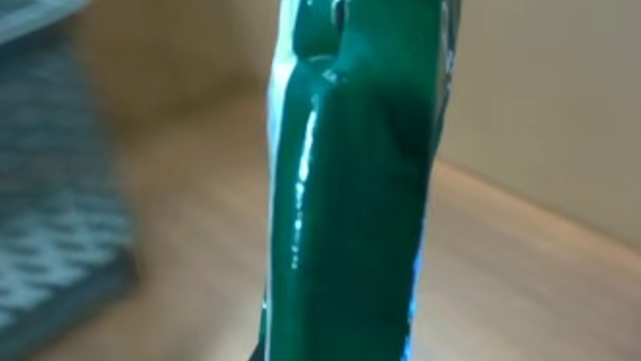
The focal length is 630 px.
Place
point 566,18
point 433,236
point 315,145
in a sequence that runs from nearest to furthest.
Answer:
point 315,145
point 566,18
point 433,236

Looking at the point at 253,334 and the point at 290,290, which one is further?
the point at 253,334

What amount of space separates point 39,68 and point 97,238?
0.568ft

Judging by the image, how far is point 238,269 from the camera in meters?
0.600

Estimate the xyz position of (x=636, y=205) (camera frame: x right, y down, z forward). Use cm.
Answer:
(24.1, 1.9, 48.2)

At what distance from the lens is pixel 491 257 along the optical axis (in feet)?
1.760

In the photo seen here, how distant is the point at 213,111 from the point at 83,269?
0.392 m

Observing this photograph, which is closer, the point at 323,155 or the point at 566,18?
the point at 323,155

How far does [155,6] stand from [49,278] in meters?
0.502

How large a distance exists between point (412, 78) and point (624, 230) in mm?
511

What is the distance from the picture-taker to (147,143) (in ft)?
2.886

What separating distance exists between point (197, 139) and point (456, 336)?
0.497 m

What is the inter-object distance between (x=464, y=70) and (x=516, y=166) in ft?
0.327

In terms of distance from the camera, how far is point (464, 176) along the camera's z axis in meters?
0.641

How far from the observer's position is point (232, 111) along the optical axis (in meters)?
0.912

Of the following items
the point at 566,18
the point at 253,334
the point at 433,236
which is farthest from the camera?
the point at 433,236

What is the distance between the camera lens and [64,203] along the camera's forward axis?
0.553 metres

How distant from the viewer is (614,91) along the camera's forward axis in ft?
1.467

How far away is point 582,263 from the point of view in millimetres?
506

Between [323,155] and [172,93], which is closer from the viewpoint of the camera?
[323,155]

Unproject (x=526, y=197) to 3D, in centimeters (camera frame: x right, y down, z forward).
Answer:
(19.0, 1.5, 58.3)

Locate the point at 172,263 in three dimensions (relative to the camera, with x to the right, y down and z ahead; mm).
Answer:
(-148, 82, 632)

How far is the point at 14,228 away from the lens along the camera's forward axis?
1.735 ft
